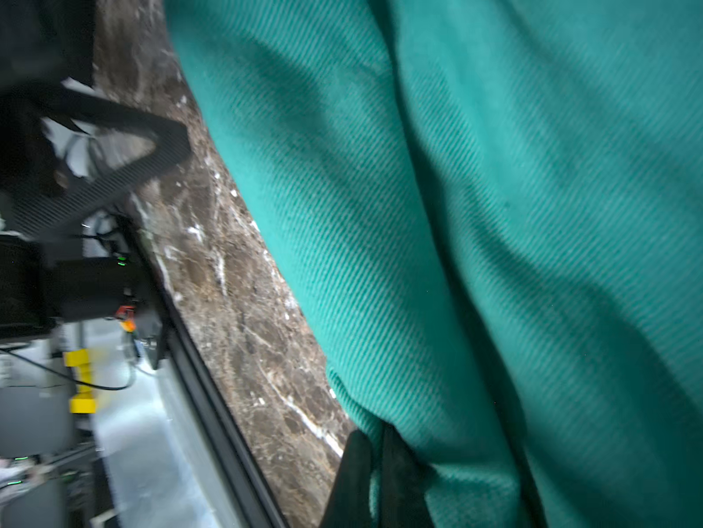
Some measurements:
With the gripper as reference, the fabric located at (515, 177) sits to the right.
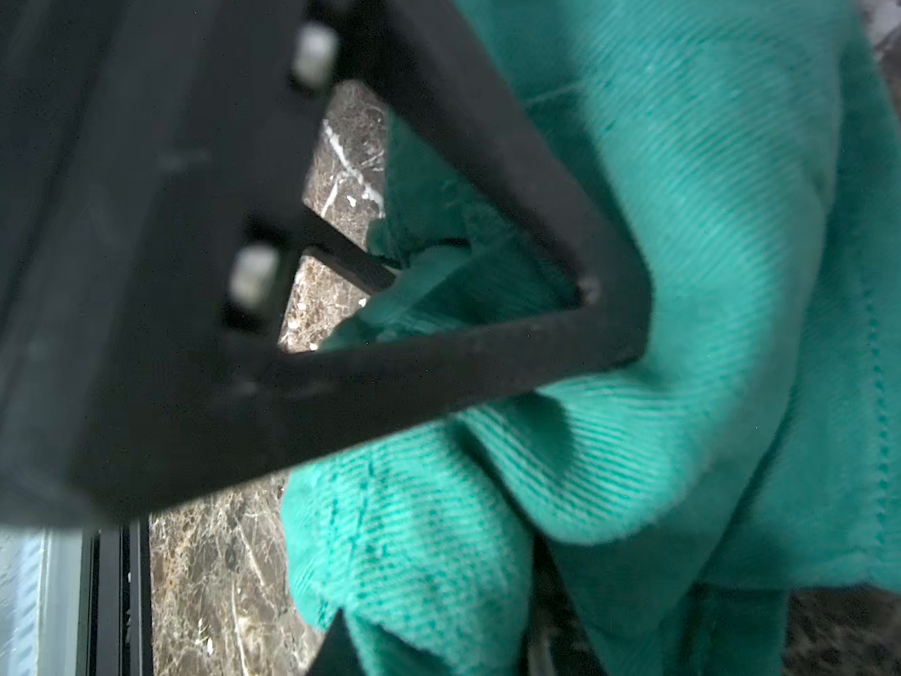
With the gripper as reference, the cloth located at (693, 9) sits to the right.
